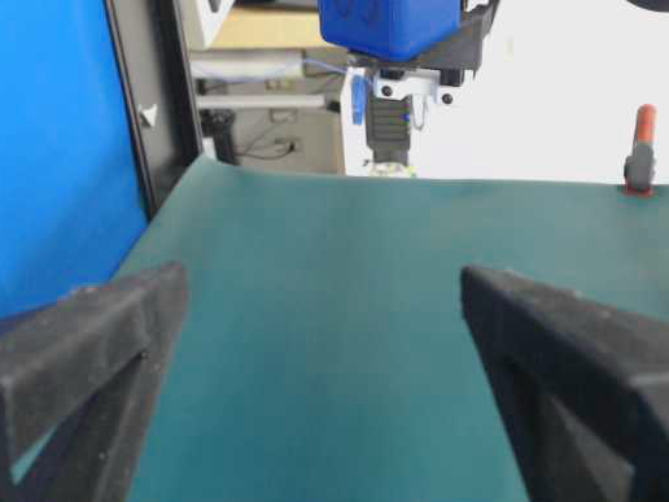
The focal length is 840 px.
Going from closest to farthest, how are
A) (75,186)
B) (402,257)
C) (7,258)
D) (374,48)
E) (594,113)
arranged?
1. (374,48)
2. (7,258)
3. (75,186)
4. (402,257)
5. (594,113)

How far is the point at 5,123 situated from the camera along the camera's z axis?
1.960ft

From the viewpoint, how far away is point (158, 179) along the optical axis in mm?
879

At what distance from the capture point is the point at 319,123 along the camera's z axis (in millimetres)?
2920

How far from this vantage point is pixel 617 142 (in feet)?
8.985

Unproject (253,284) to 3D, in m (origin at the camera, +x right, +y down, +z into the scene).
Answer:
(-0.076, 0.032, 0.798)

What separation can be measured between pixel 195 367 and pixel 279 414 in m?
0.092

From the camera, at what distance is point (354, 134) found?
2.336 meters

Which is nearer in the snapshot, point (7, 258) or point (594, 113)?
point (7, 258)

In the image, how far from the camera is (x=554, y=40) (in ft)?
8.653

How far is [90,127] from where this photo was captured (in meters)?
0.720

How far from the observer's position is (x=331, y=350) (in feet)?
2.347

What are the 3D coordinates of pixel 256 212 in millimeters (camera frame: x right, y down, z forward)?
(-84, -42, 906)

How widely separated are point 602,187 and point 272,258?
1.178 feet

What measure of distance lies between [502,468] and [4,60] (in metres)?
0.451

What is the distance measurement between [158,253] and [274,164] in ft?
7.068

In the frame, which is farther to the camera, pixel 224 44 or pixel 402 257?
pixel 224 44
